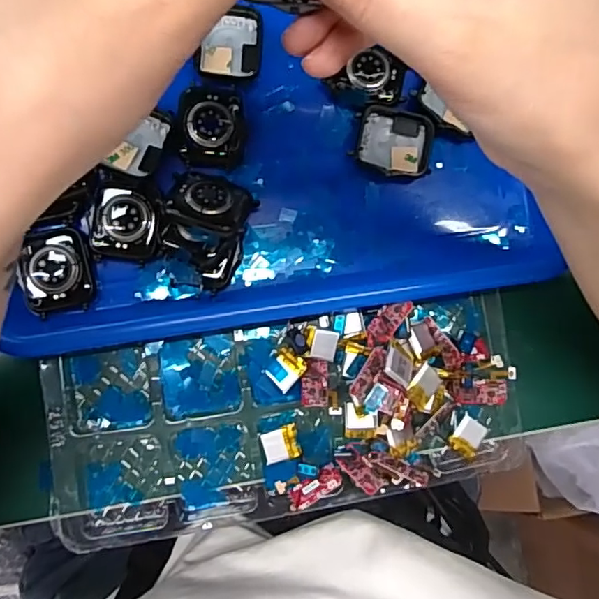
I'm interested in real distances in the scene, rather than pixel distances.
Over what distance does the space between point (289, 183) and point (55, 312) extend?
0.145m

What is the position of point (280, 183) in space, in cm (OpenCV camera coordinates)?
(-1.1, -6.6, 30.8)

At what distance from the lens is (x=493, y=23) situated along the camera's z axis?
14.2 cm

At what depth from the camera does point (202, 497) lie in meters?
0.309

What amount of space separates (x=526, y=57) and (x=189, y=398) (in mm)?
237

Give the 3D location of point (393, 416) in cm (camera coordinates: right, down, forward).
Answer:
(5.1, 6.4, 29.6)

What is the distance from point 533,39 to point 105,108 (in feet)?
0.362

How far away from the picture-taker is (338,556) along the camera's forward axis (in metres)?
0.325

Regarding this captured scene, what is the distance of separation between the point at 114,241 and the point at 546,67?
220mm

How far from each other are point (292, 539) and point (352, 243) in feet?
0.639

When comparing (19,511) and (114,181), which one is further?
(19,511)

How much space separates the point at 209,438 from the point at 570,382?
222 millimetres

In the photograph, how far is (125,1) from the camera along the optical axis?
0.359ft

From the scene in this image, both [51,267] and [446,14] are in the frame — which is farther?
[51,267]

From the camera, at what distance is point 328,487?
0.989 ft

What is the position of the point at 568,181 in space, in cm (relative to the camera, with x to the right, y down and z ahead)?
(8.6, -3.8, 17.3)

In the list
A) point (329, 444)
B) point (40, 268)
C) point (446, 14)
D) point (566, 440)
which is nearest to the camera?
point (446, 14)

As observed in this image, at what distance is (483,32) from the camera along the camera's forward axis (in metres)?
0.142

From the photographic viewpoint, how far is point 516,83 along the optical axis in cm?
14.7

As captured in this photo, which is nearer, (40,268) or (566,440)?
(40,268)

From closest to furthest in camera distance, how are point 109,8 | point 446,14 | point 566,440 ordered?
point 109,8 < point 446,14 < point 566,440

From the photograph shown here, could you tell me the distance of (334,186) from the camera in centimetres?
31.3

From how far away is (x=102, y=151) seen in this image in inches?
4.96
